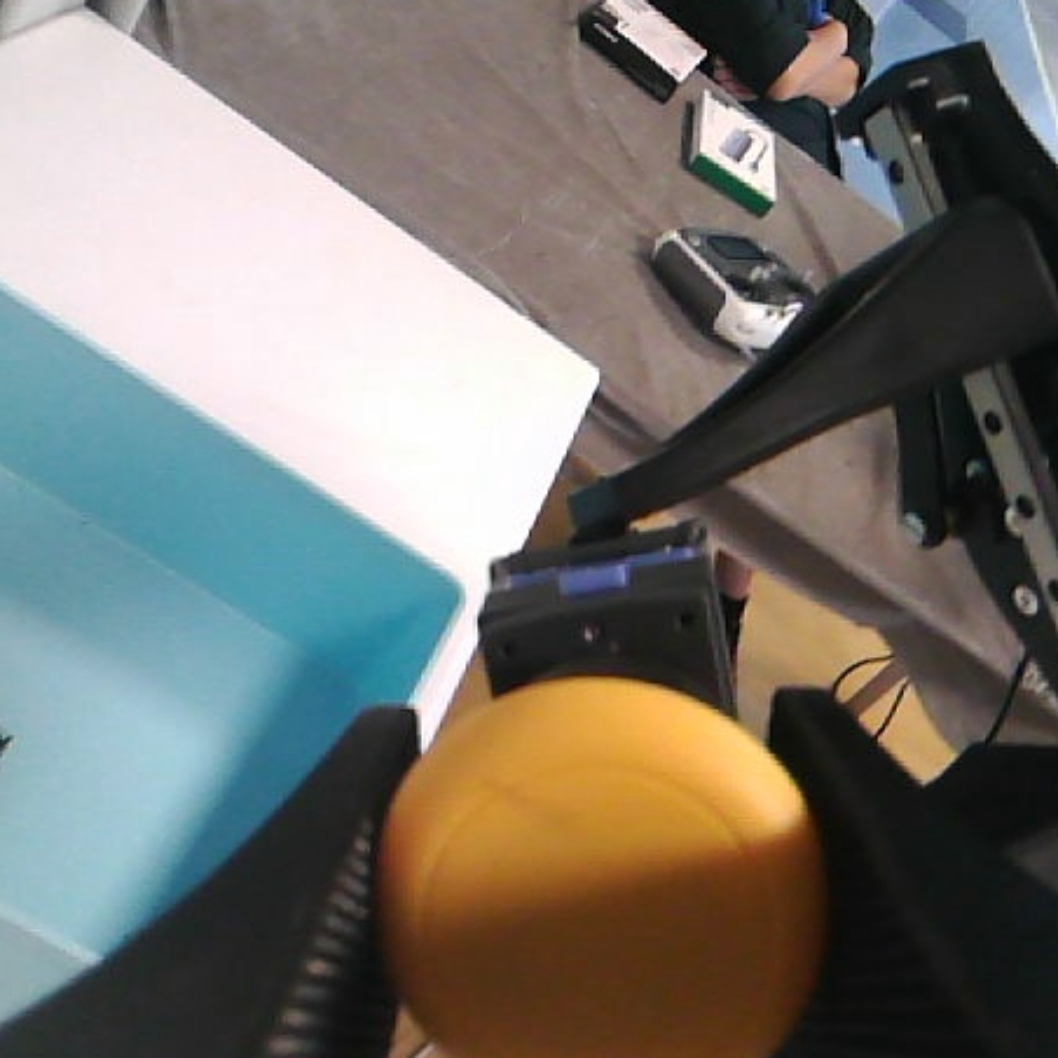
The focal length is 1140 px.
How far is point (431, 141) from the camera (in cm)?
105.5
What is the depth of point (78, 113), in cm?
77.6
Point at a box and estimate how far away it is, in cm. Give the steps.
Location: (731, 148)
Opposite edges: (691, 122), (774, 178)
Span in pixels = √((774 - 691)² + (178 - 122)²) = 100 px
Physical span ≈ 12.1 cm
Distance = focal length × physical span / span in pixels = 1140 × 12.1 / 100 = 137.9 cm
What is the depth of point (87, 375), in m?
0.56
